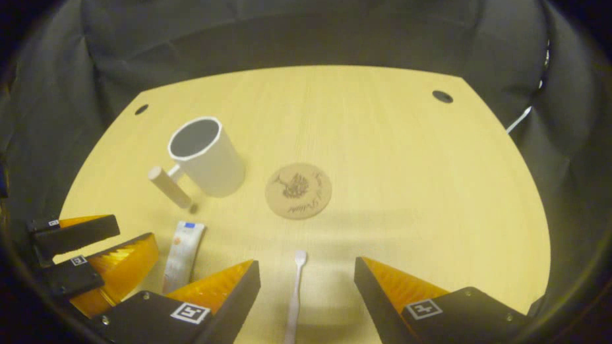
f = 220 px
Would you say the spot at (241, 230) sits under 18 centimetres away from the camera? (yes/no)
no
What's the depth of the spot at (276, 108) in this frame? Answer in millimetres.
461 millimetres or so.
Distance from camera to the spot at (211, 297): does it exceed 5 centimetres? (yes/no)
yes
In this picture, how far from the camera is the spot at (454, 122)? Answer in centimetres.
It's about 37.9 centimetres away.
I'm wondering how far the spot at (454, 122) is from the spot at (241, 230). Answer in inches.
About 19.3 inches.
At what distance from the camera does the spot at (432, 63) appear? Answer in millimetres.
Roughly 487 millimetres.
